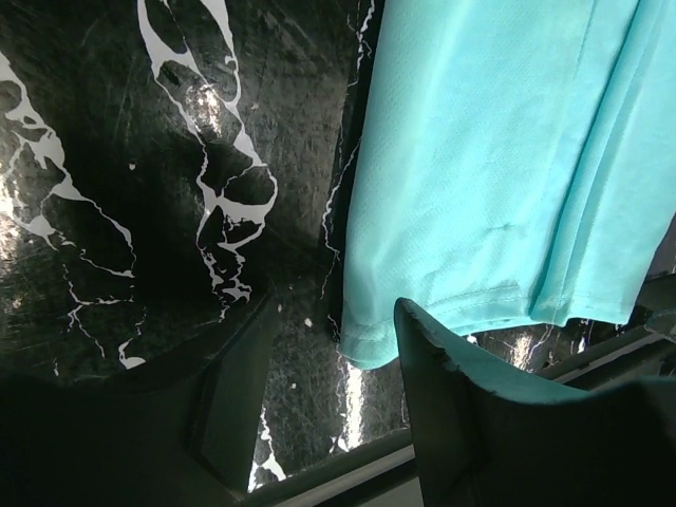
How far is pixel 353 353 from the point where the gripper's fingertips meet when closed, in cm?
2.4

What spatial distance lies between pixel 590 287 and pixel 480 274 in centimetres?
10.1

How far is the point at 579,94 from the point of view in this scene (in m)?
0.185

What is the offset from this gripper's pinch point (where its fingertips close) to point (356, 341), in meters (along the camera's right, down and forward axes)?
(0.009, 0.014, 0.012)

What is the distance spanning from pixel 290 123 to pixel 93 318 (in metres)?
0.087

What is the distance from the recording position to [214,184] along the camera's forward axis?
0.129 metres

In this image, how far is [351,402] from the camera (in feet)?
0.638

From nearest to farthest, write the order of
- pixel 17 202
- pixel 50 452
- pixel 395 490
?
1. pixel 50 452
2. pixel 17 202
3. pixel 395 490

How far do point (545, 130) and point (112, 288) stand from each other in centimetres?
17.9

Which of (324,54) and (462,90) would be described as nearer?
(324,54)

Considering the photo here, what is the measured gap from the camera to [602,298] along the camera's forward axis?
255 millimetres

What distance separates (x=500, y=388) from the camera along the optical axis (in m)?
0.074

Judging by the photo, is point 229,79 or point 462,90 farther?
point 462,90

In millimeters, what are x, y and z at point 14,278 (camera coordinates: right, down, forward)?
(-89, 6, 112)

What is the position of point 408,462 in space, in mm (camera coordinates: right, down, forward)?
(40, 120, 239)

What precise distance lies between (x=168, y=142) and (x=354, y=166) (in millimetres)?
64

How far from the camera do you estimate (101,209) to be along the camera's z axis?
0.116 m

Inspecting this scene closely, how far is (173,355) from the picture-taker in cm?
9.2

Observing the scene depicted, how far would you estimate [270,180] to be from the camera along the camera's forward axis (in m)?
0.137

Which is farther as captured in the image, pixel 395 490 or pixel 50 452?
pixel 395 490

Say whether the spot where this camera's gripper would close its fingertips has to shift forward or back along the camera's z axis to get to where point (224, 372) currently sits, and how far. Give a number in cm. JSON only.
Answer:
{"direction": "back", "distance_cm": 5.9}

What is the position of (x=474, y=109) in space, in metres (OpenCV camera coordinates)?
(0.052, -0.057, 0.157)

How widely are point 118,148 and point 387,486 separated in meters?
0.220

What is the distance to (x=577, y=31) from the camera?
163mm

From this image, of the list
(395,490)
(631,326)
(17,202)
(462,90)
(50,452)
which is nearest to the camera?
(50,452)

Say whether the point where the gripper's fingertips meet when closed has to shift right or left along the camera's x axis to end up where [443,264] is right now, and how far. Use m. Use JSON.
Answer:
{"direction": "right", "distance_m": 0.047}

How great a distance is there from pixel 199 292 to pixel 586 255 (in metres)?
0.202
